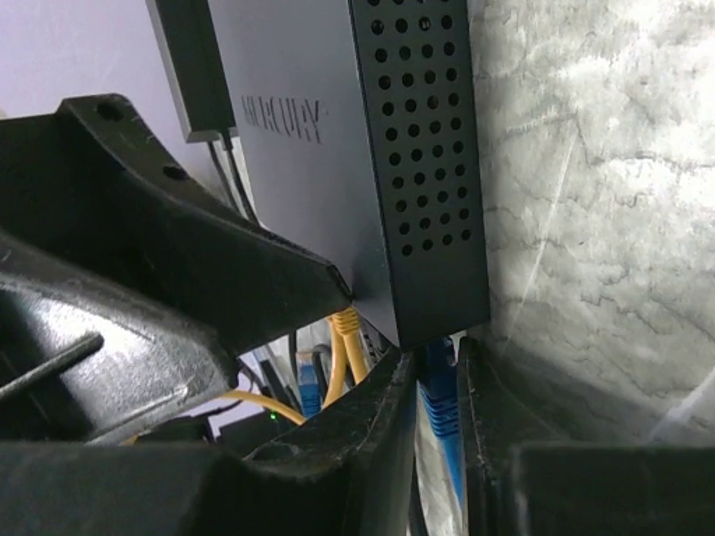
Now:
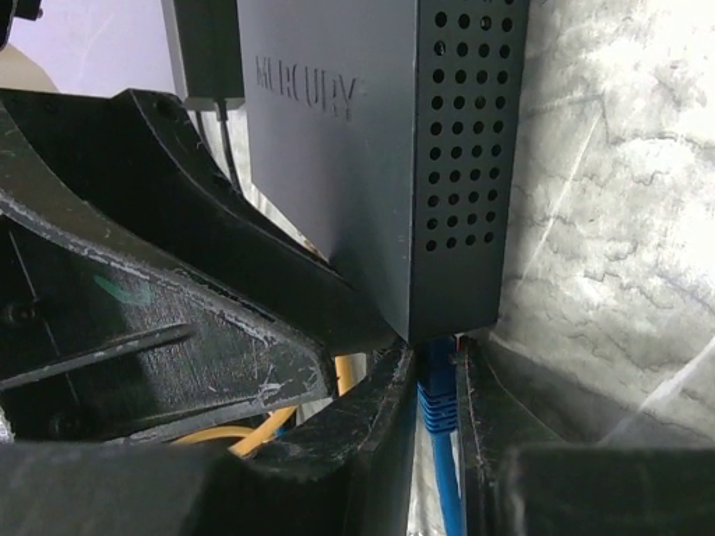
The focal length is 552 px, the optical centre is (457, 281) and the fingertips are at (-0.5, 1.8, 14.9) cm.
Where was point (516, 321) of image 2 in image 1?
[521, 344]
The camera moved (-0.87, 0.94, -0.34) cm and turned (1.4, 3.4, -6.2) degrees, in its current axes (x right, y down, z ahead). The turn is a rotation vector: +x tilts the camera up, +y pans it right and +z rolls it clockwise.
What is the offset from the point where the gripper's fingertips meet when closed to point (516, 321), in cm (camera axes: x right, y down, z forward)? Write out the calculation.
Match in image 1: (521, 344)
Lens distortion: small
Without the rotation = (521, 344) rotated by (-1.4, -3.4, 6.2) degrees = (480, 362)
Shift in y = 362 - 321 = 41 px
Pixels from centre = 362 - 281 = 81 px
Depth = (focal length * move down - pixels from centre * move ahead) / shift = (552 * 0.94 - 81 * (-0.34)) / 41 = (518.88 - (-27.54)) / 41 = 546.42 / 41 = 13.3 cm
Right of the camera = (x - centre x) * depth / focal length = (516 - 457) * 13.3 / 552 = 1.4 cm
Down from the camera = (y - centre y) * depth / focal length = (321 - 281) * 13.3 / 552 = 1.0 cm
From the fingertips = (right, down, depth) - fingertips = (1.4, 1.0, 13.3) - (-0.5, 1.8, 14.9) = (1.9, -0.8, -1.6) cm
Between the fingers? maybe
